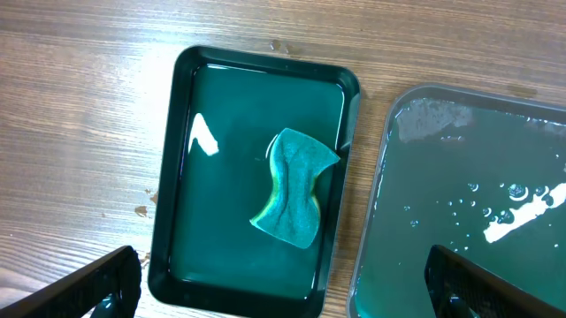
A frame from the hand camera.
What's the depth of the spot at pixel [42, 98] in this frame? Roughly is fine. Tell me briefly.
13 in.
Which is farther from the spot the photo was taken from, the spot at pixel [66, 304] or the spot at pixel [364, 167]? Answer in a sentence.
It would be the spot at pixel [364, 167].
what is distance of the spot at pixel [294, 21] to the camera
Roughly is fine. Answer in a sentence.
It's about 13 in away.
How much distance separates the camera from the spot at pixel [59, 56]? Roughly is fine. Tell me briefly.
Looks like 13 in.
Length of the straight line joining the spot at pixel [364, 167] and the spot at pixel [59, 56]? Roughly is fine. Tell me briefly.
Close to 15 in.
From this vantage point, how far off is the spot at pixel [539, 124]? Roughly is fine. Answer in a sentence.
The camera is 12 in from the spot at pixel [539, 124].
